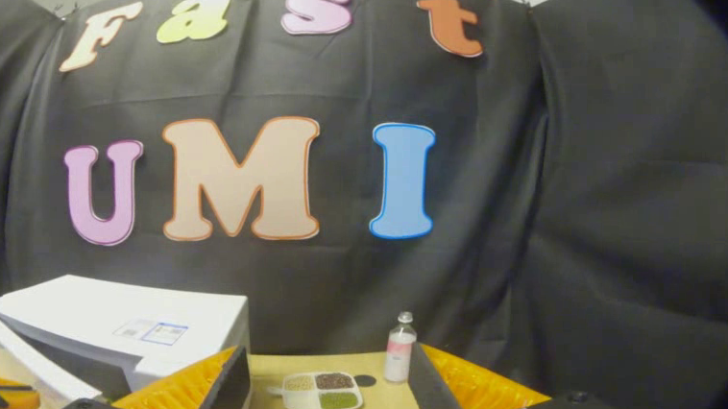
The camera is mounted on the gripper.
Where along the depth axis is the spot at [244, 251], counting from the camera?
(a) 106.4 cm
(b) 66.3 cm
(b)
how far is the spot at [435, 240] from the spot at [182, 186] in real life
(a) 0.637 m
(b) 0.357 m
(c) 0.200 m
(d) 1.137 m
(a)
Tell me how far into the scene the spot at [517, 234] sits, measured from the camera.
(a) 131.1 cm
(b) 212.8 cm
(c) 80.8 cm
(c)
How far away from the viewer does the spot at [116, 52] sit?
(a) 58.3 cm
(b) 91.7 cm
(a)
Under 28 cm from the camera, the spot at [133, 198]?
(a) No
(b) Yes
(a)
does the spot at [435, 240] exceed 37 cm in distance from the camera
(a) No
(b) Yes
(b)
